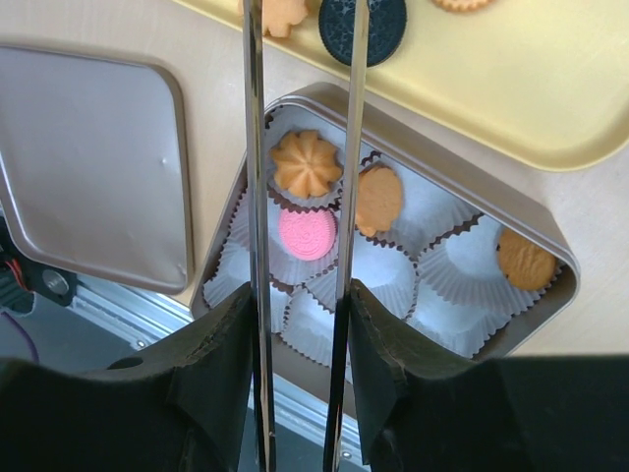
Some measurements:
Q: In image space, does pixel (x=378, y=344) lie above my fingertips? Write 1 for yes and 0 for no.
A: 0.
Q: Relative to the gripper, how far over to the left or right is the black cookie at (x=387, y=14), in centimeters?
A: Estimate: 4.3 centimeters to the right.
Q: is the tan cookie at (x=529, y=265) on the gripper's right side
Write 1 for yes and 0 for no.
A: 1
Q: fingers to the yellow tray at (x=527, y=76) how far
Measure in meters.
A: Close to 0.166 meters.
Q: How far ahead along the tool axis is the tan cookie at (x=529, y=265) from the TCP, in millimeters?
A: That'd be 45 millimeters.
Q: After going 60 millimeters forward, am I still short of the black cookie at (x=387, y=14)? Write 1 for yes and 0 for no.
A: 1
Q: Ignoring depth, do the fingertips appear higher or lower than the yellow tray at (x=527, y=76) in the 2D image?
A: The fingertips are lower in the 2D image.
